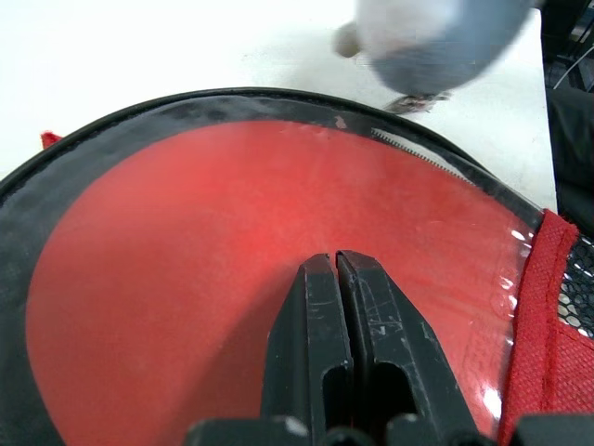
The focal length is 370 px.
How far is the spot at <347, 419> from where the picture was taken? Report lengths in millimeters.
63mm
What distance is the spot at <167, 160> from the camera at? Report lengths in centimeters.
13.3cm
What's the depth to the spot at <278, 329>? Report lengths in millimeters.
70mm
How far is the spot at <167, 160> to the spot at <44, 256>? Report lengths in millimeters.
51mm
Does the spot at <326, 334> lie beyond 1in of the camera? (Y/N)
Y
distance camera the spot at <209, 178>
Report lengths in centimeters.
13.1cm
